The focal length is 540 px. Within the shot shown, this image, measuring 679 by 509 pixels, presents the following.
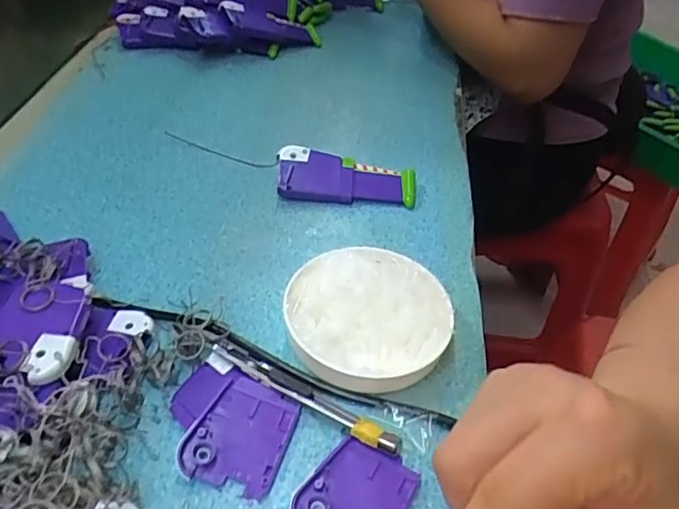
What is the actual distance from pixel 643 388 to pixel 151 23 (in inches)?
24.84

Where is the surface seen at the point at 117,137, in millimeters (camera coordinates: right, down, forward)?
(-210, -110, 509)

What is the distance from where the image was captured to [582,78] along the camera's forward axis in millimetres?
661

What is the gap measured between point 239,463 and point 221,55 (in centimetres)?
48.7

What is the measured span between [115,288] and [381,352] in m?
0.194

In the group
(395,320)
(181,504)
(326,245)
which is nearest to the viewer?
(181,504)

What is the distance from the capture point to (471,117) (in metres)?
0.690

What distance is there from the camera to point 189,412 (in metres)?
0.314

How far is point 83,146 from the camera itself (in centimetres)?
49.2

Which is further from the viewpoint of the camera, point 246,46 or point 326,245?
point 246,46

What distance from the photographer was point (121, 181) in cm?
46.3

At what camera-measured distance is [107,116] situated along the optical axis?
53.3 centimetres

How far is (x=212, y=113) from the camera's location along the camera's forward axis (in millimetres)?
538

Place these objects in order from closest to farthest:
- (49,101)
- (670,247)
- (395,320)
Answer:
(395,320) < (49,101) < (670,247)

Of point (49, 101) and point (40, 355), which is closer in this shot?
point (40, 355)

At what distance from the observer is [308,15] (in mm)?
710

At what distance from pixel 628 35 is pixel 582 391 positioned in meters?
0.624

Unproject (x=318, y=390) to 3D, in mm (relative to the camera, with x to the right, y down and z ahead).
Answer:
(-12, 82, 326)

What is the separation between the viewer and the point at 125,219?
432 millimetres

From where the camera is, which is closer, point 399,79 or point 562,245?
point 399,79

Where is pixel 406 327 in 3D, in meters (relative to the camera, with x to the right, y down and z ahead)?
(0.043, 0.047, 0.347)

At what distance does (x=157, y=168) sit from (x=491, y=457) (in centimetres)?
39.1

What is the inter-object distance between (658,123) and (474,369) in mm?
958
